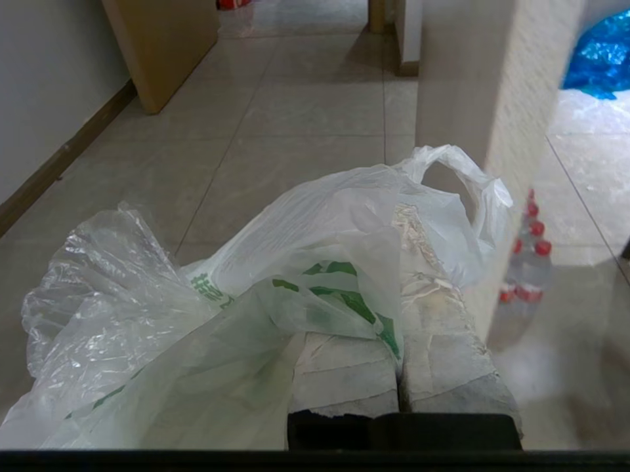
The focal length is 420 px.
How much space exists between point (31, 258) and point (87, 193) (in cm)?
32.5

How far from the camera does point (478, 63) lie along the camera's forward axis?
1.110 ft

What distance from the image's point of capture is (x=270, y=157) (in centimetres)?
161.0

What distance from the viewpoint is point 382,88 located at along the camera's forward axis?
197.3 cm

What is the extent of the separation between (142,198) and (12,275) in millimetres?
428

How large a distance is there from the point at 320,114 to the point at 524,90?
161.9cm

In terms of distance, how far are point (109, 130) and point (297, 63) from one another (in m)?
1.011

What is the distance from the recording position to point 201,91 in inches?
82.97

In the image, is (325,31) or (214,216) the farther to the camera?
(325,31)

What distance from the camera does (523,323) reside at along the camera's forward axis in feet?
3.175

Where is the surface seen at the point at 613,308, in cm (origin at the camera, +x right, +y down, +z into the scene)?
(71.9, 17.5, 96.9)

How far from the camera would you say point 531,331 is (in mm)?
949

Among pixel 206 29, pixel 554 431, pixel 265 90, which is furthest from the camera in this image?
pixel 206 29

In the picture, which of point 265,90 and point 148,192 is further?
point 265,90

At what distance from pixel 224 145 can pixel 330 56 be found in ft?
3.223

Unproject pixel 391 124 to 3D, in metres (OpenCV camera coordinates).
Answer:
(0.314, -0.458, 1.723)

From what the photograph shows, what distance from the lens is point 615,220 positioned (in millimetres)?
1192

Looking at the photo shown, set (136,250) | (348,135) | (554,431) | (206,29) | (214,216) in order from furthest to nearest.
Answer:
(206,29) > (348,135) > (214,216) > (554,431) > (136,250)

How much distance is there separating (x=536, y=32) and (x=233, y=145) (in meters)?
1.537

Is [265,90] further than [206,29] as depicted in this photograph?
No

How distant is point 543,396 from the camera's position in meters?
0.836

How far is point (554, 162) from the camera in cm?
141.6

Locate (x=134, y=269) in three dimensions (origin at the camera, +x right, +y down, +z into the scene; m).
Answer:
(-0.093, 0.017, 0.224)
